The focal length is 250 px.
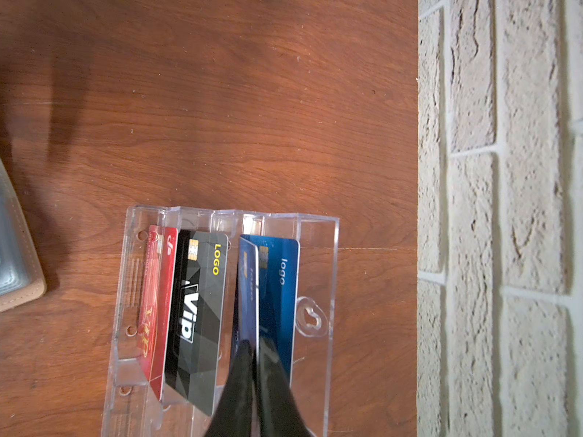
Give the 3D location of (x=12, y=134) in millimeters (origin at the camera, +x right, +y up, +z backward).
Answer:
(-171, 48, -127)

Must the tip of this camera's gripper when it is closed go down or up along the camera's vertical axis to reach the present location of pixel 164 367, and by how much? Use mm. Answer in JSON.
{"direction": "down", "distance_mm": 30}

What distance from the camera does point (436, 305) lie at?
306 mm

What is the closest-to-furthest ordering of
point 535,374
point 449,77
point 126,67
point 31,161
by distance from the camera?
point 31,161 < point 126,67 < point 535,374 < point 449,77

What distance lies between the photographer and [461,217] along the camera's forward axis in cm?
28.7

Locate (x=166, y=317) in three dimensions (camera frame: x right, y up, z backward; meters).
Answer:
(-0.073, -0.053, -0.134)

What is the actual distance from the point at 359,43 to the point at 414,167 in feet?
0.486

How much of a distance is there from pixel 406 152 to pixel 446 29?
0.129 metres

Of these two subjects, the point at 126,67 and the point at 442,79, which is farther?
the point at 442,79

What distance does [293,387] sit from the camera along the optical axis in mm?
224

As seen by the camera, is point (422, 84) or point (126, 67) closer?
point (126, 67)

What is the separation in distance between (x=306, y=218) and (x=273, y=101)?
0.341ft

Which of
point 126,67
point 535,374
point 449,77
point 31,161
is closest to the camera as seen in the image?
point 31,161

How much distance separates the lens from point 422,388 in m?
0.319

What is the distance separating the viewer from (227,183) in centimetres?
19.6

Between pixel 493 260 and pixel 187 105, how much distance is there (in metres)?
0.310

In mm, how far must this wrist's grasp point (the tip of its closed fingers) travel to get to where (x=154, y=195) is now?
132

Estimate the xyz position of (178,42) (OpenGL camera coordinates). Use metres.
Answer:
(-0.087, 0.127, -0.177)

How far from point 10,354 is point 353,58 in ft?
1.196

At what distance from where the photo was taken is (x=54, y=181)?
0.138 m

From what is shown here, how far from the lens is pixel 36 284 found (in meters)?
0.132

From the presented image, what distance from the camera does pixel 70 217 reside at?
0.467ft

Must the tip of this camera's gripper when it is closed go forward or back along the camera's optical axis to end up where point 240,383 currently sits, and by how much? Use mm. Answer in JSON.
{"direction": "back", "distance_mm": 25}

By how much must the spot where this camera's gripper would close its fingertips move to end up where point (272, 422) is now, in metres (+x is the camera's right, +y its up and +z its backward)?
(0.008, 0.004, 0.036)

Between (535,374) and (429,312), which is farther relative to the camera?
(429,312)

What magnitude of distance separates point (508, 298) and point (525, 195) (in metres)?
0.088

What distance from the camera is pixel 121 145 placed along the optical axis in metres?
0.158
